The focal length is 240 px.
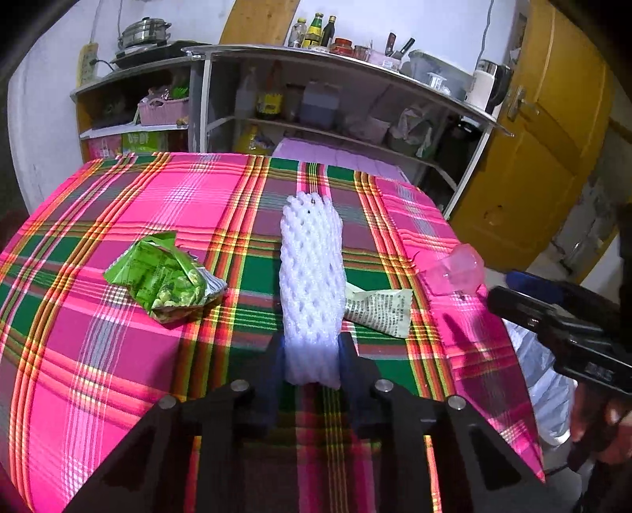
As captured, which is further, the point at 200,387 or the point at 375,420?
the point at 200,387

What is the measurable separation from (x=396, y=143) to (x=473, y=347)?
3.422 ft

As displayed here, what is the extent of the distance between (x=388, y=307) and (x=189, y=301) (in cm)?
12.0

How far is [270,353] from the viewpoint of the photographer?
99 mm

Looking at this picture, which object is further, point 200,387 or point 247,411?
point 200,387

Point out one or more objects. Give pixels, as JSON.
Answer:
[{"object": "foam net", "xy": [311, 276]}, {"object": "table", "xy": [99, 355]}]

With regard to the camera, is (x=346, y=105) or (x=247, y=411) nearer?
(x=247, y=411)

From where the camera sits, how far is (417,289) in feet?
0.62

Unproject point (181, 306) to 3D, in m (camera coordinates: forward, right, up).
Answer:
(0.111, -0.068, -0.016)

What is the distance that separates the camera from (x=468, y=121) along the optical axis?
87.2 centimetres

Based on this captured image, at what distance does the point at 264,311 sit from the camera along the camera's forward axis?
5.86 inches

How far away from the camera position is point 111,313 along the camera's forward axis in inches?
4.65

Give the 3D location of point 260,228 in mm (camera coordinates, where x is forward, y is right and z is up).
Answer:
(202, -45, 41)

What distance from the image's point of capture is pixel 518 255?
1.09 metres

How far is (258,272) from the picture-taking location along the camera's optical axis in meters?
0.17

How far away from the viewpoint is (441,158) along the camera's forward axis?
3.187 feet

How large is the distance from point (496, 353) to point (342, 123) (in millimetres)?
1065

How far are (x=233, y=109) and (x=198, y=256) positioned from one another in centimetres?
104.4
